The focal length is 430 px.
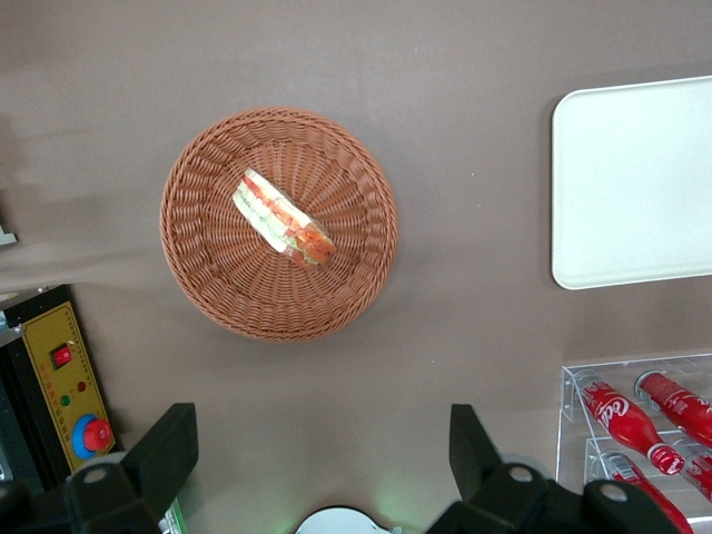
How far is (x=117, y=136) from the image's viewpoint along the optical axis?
556 mm

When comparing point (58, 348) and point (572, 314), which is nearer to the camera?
point (58, 348)

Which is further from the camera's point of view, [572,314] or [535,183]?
[572,314]

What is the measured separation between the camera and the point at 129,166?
56.5 centimetres

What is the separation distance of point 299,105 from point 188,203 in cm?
18.9

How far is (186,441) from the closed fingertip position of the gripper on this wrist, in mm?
50

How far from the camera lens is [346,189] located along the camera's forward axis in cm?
56.5

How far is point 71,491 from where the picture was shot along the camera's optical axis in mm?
99

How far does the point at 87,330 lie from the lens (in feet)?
2.037

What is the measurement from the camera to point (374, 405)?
660 millimetres

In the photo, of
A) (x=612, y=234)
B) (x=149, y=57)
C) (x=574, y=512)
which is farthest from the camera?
(x=612, y=234)

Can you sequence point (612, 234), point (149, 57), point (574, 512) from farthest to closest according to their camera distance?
point (612, 234) > point (149, 57) > point (574, 512)

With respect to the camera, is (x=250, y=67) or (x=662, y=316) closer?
(x=250, y=67)

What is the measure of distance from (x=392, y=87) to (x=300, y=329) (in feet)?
1.096

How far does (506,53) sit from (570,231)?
250 millimetres

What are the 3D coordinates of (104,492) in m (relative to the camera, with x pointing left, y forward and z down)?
(0.059, 0.098, 0.050)

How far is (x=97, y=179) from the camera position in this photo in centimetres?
56.9

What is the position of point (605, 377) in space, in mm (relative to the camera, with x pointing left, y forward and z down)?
(-372, 646, 158)

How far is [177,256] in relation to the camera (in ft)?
1.781

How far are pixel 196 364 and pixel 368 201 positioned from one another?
0.350 meters

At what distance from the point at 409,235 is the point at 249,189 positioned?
220 millimetres

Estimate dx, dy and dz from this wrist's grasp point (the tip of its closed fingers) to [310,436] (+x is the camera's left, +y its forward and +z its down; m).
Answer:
(0.063, 0.508, 0.203)

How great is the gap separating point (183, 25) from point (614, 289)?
0.678m

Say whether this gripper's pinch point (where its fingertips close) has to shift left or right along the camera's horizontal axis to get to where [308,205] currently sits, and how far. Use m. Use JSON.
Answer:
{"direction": "left", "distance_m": 0.054}

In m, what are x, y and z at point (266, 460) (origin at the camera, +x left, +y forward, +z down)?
(0.147, 0.681, 0.296)

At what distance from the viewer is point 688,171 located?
578mm

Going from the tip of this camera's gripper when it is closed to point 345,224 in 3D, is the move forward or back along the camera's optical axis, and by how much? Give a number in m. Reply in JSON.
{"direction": "forward", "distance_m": 0.412}
